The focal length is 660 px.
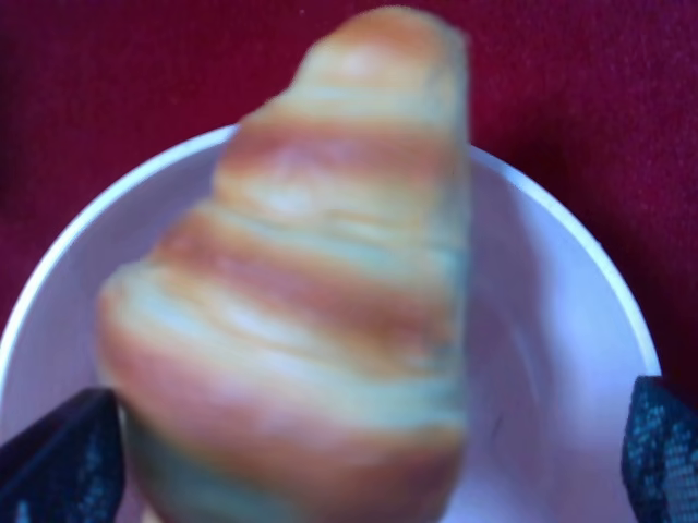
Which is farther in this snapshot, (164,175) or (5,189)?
(5,189)

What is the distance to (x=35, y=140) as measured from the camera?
0.209 m

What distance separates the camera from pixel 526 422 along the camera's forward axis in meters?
0.196

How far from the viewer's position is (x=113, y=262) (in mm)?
155

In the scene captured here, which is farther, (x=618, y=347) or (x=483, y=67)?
(x=483, y=67)

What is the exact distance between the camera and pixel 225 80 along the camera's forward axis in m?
0.211

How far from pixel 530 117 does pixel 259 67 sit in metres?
0.088

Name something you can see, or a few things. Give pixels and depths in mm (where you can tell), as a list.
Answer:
- croissant (317, 295)
- pink bowl (555, 327): 183 mm

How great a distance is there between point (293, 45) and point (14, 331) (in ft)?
0.397

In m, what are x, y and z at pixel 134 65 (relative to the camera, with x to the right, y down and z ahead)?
(-0.068, -0.061, 0.209)

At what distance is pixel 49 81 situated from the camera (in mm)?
208

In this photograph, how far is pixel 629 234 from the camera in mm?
217

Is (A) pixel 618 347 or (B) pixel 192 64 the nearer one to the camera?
(A) pixel 618 347

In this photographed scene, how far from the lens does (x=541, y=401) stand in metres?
0.193

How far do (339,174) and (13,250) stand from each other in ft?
0.461

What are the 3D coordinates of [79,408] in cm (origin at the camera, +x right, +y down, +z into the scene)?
(-4.0, 2.1, 9.8)

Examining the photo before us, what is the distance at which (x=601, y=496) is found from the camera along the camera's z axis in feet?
0.538

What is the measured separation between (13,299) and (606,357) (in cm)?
17.5
